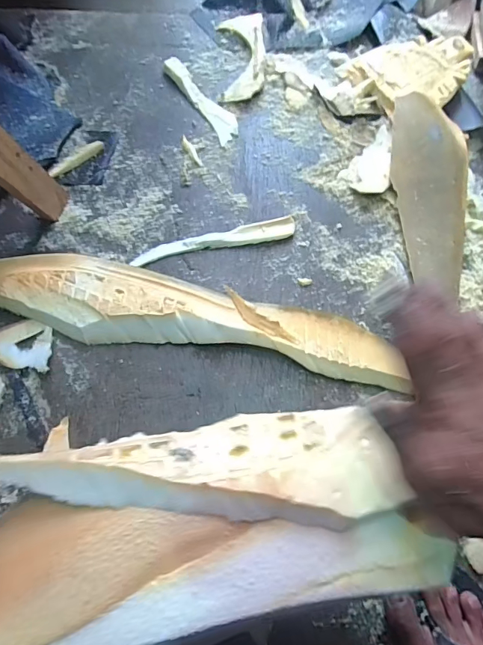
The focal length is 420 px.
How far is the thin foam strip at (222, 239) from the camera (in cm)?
67.8
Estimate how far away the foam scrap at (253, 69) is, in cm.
81.1
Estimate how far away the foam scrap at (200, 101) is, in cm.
78.8
